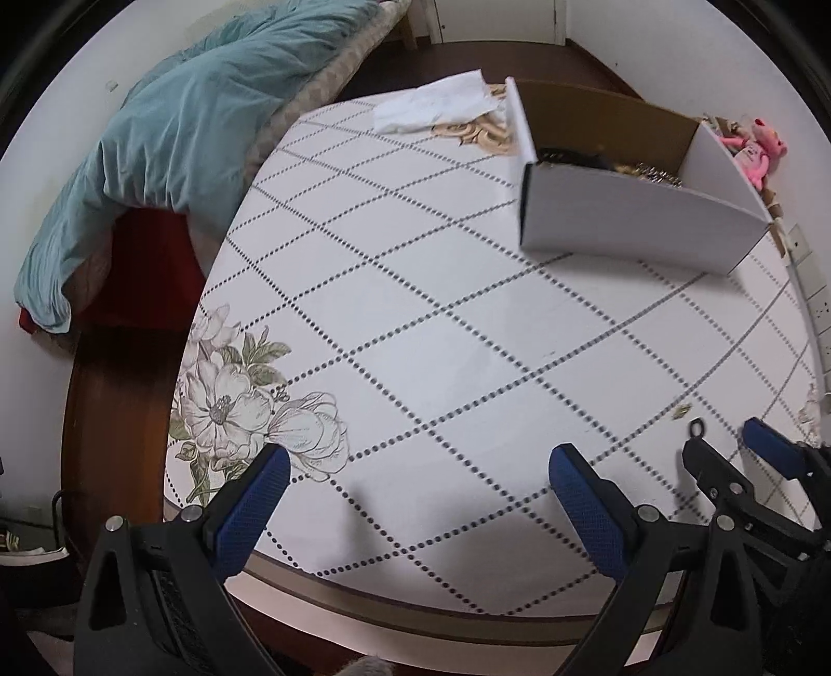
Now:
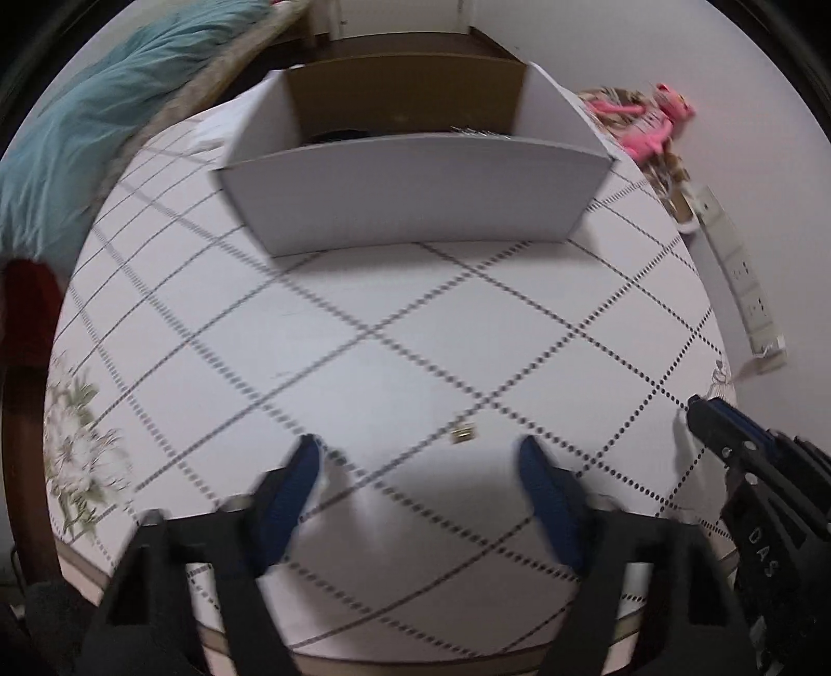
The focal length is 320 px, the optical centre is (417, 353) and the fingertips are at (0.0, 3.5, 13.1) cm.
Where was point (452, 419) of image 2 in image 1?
[672, 401]
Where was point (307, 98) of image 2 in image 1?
[532, 111]
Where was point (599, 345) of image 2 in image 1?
[747, 359]
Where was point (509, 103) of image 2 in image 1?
[680, 151]
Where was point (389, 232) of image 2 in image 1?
[625, 249]
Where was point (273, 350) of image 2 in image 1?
[543, 331]
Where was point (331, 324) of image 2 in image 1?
[589, 317]
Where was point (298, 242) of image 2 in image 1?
[561, 243]
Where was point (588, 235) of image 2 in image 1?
[738, 273]
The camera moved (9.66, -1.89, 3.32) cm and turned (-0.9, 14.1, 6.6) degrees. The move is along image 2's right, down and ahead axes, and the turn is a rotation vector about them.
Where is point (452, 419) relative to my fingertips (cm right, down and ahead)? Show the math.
Match in image 1: (672, 401)
Lens distortion: too large to triangulate
Depth ~ 14.0 cm
Right of the camera = (x - centre x) * depth / focal length = (452 - 417) * 14.0 / 320 = 1.5 cm
Down from the camera = (y - centre y) * depth / focal length = (419 - 353) * 14.0 / 320 = 2.9 cm
From the fingertips = (right, down, depth) - fingertips = (1.5, 2.9, 14.0) - (0.0, 3.5, 13.1) = (1.5, -0.6, 0.9) cm
Would closing now pinch that exact spot? maybe
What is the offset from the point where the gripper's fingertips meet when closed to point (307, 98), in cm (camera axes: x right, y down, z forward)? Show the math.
Match in image 1: (532, 111)
Lens distortion: too large to triangulate
Depth ~ 16.2 cm
Right of the camera ~ -7.8 cm
Down from the camera ~ -18.0 cm
From the fingertips = (right, down, depth) - fingertips = (-7.8, -18.0, 16.2) - (0.0, 3.5, 13.1) = (-7.8, -21.5, 3.1) cm
Would closing now pinch that exact spot? no
